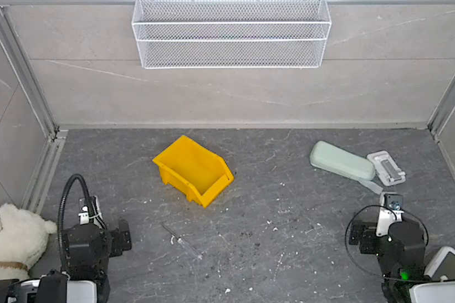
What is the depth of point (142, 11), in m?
0.943
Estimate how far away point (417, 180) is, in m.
1.109
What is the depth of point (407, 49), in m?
1.071
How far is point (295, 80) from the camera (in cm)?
114.5
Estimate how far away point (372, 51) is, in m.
1.073
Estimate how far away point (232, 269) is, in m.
0.940
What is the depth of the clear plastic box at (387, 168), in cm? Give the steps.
True size ≈ 11.2 cm
Edges: (376, 151), (398, 185)
Apparent size = √((398 - 376)² + (185 - 151)²) = 40 px
Focal length ≈ 400 px
Distance from the camera = focal length · true size / apparent size = 400 · 11.2 / 40 = 112.0 cm
